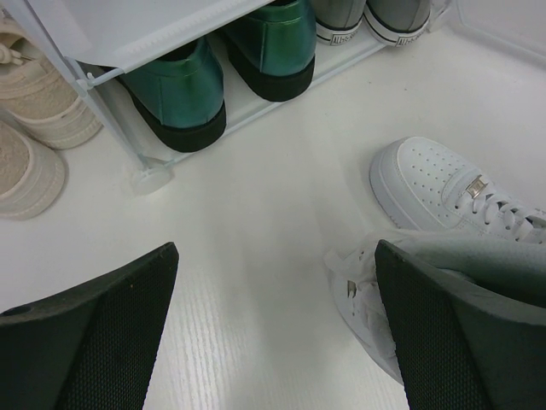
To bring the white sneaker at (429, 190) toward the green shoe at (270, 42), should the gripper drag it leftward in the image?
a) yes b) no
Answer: a) yes
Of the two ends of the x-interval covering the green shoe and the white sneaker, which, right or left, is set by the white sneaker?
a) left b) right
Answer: b) right
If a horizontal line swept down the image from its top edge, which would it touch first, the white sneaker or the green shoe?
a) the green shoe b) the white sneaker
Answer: a) the green shoe
